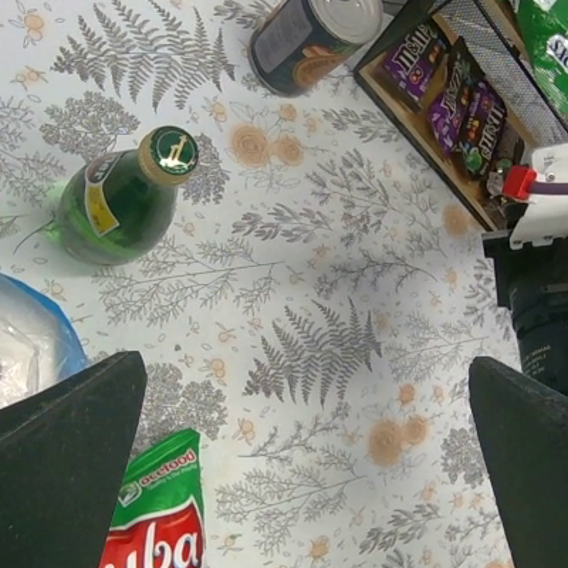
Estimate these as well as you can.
The tin can at (331, 13) sits 14.8 inches from the gripper's fingertips.
The green bottle at (117, 205) lies ahead of the gripper tips, along the gripper axis, by 6.3 inches.
The side of the gripper that the green bottle at (117, 205) is on is the left.
